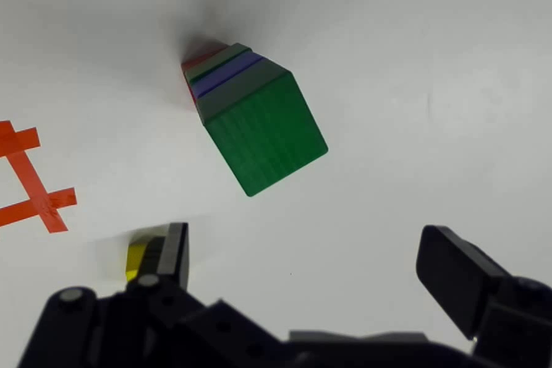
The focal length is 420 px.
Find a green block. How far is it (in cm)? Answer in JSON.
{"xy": [257, 118], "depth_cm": 20.8}
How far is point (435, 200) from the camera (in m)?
0.492
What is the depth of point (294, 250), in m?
0.490
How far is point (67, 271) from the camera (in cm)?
45.8
